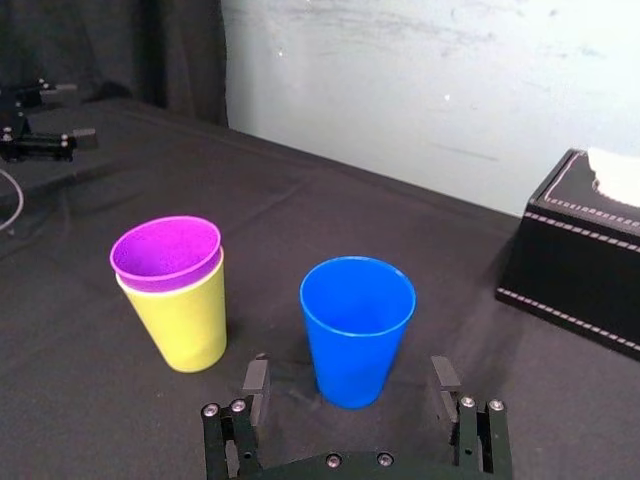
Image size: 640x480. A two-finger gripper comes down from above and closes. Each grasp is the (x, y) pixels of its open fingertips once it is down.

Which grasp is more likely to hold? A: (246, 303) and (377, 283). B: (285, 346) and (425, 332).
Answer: B

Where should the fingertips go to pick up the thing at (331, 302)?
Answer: [[284, 322], [427, 334]]

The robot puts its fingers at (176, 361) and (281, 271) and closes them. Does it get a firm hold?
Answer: No

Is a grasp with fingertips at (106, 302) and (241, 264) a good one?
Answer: Yes

